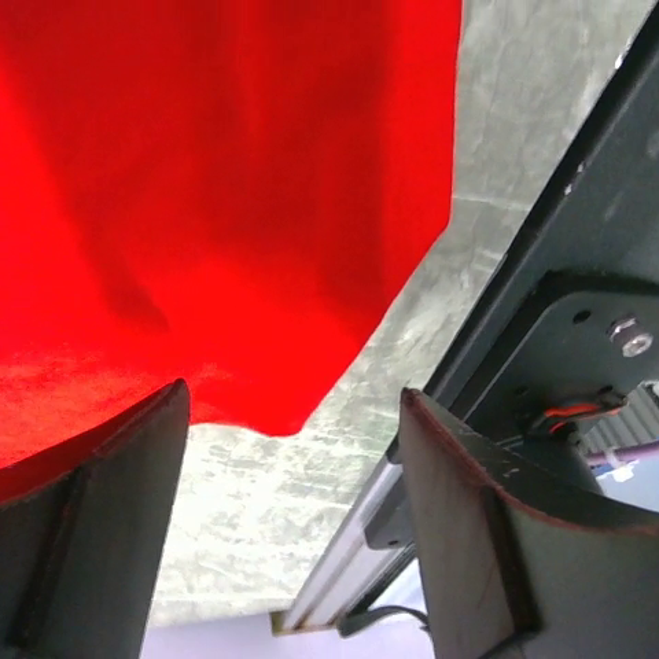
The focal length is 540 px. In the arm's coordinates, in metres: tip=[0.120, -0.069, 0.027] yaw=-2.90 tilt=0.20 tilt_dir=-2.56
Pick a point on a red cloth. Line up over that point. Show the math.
Red cloth: at (137, 192)
Going straight down, the gripper lands at: (284, 350)
Gap right in the image ≈ -0.030 m
Gap up in the image ≈ 0.055 m
Image right, in the arm's axes = (cos(yaw), sin(yaw)) = (cos(-2.90), sin(-2.90)) = (-0.971, -0.239)
Image up, in the arm's axes = (-sin(yaw), cos(yaw)) = (0.239, -0.971)
Move = gap right × image right + gap up × image up = -0.030 × (-0.971, -0.239) + 0.055 × (0.239, -0.971) = (0.042, -0.046) m
Target = tip + move = (0.120, -0.069) + (0.042, -0.046) = (0.162, -0.115) m
Distance to move = √(0.042² + (-0.046)²) = 0.062 m
Lined up to begin with (within 0.02 m)? 0.062 ≥ 0.02, so no
